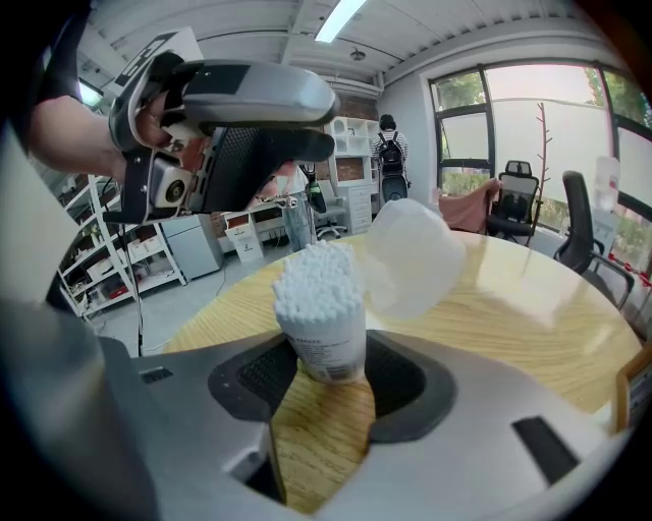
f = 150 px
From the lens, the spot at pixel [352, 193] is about 225.8 centimeters away.
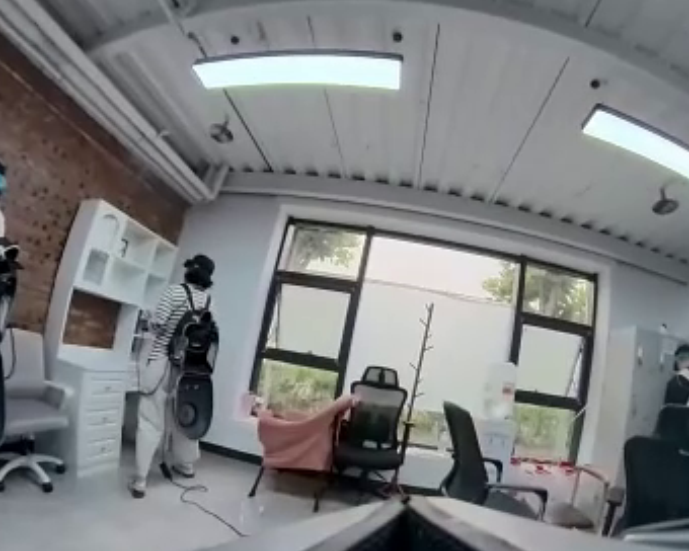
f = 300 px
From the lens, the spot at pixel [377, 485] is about 211.4 centimeters away.
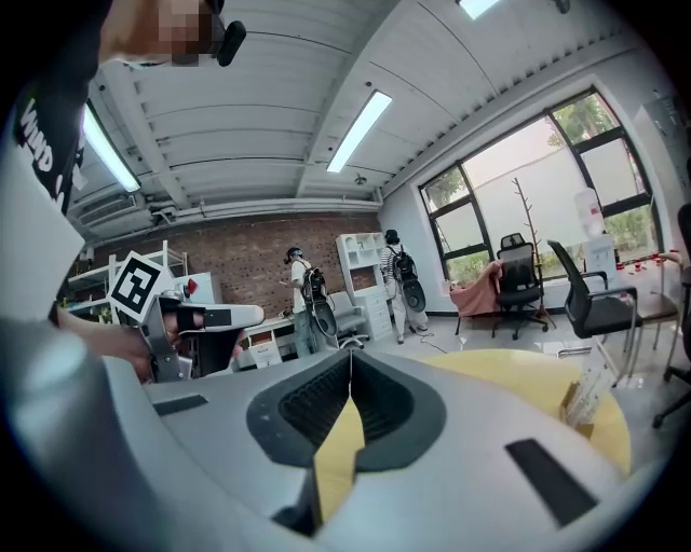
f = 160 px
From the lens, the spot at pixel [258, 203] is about 229.7 centimeters away.
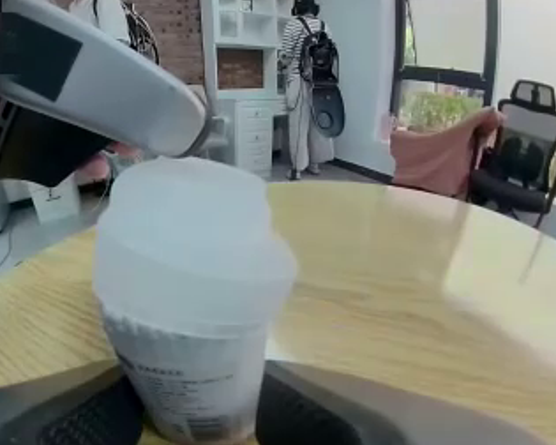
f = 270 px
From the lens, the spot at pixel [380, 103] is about 264.4 centimeters away.
